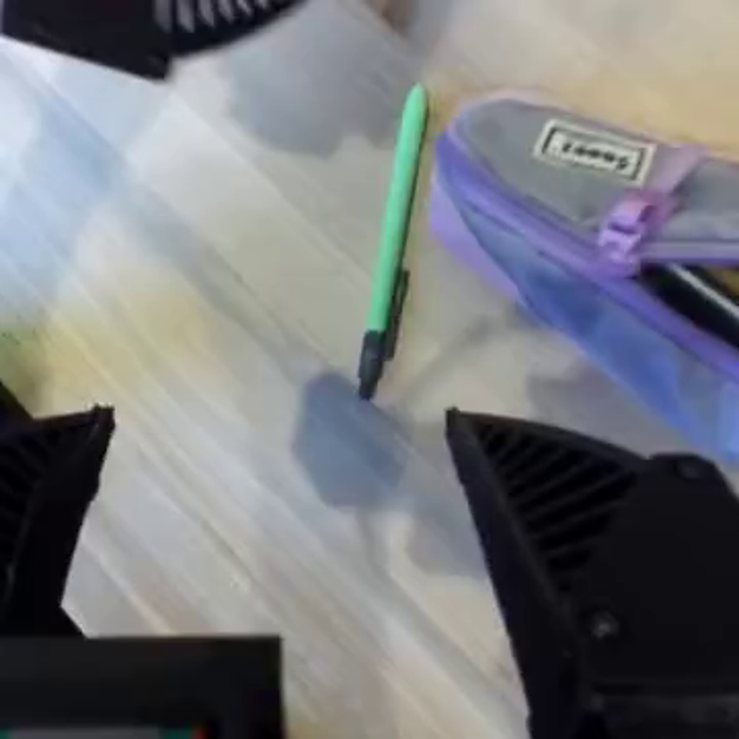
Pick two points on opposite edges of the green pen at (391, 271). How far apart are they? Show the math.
Actual size ≈ 14.5 cm
Edge pixels: (371, 397), (422, 88)
Size in the image = √((422 - 371)² + (397 - 88)²) = 313 px
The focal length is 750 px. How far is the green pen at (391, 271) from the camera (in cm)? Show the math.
Distance = focal length × actual size / size in the image = 750 × 14.5 / 313 = 34.7 cm
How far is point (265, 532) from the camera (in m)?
0.393
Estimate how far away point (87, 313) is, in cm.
42.4
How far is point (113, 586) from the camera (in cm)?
43.3
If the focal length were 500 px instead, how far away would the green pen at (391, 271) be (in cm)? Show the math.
Distance = focal length × actual size / size in the image = 500 × 14.5 / 313 = 23.2 cm
